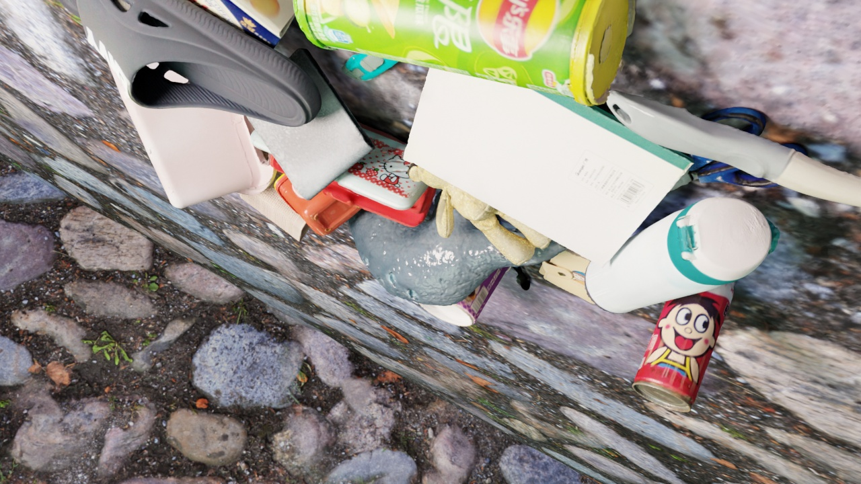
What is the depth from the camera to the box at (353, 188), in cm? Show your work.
Opposite edges: (405, 144), (318, 233)
Physical size across the view ≈ 13.4 cm
Apparent size = √((405 − 318)² + (233 − 144)²) = 124 px
Focal length ≈ 620 px
Depth = focal length × physical size / apparent size = 620 × 13.4 / 124 = 67.0 cm
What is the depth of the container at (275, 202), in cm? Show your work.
Opposite edges: (273, 167), (299, 240)
Physical size across the view ≈ 11.1 cm
Apparent size = √((299 − 273)² + (240 − 167)²) = 77 px
Depth = focal length × physical size / apparent size = 620 × 11.1 / 77 = 89.4 cm
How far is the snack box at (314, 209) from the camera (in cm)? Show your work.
Opposite edges: (274, 183), (351, 217)
Physical size across the view ≈ 10.5 cm
Apparent size = √((351 − 274)² + (217 − 183)²) = 84 px
Depth = focal length × physical size / apparent size = 620 × 10.5 / 84 = 77.5 cm
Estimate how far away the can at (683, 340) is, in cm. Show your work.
Opposite edges: (721, 285), (675, 411)
Physical size across the view ≈ 12.5 cm
Apparent size = √((721 − 675)² + (411 − 285)²) = 134 px
Depth = focal length × physical size / apparent size = 620 × 12.5 / 134 = 57.8 cm
